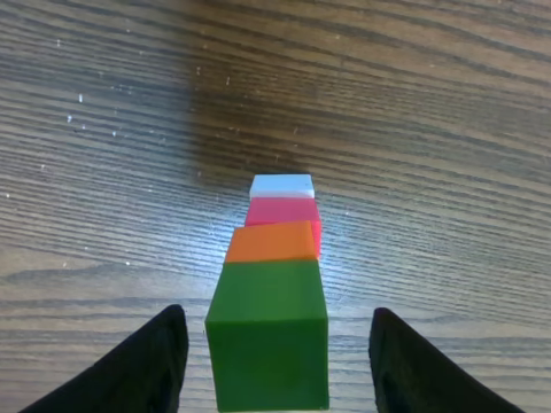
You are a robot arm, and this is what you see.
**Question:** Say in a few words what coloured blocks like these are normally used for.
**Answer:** Stacking and building in play

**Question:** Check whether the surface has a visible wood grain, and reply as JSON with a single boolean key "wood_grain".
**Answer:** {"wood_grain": true}

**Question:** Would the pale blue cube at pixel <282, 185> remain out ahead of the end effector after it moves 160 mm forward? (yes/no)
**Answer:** no

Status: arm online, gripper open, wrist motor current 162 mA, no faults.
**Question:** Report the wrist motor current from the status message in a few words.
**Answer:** 162 mA

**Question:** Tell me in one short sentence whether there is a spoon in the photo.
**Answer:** No, there is no spoon in the photo.

